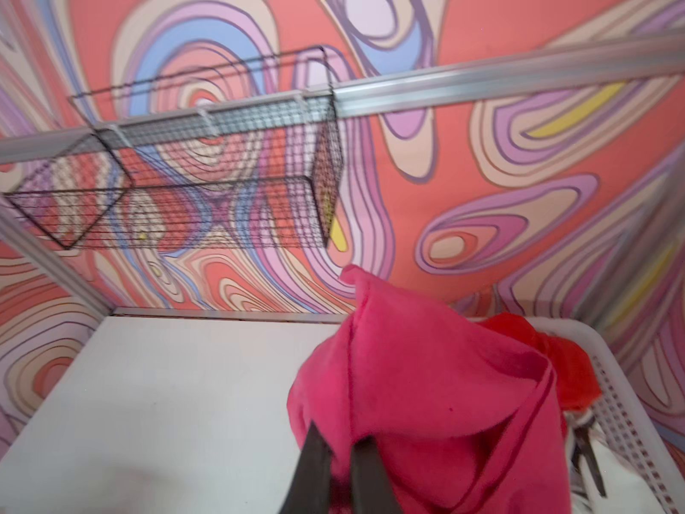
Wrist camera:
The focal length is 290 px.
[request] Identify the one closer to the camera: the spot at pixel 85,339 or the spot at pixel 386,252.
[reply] The spot at pixel 386,252
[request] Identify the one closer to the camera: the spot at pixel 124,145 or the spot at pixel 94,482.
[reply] The spot at pixel 124,145
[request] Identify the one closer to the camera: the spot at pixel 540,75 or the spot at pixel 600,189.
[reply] The spot at pixel 540,75
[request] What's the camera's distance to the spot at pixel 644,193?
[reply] Approximately 40.4 centimetres
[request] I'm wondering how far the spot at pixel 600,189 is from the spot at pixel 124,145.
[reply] Approximately 69.0 centimetres
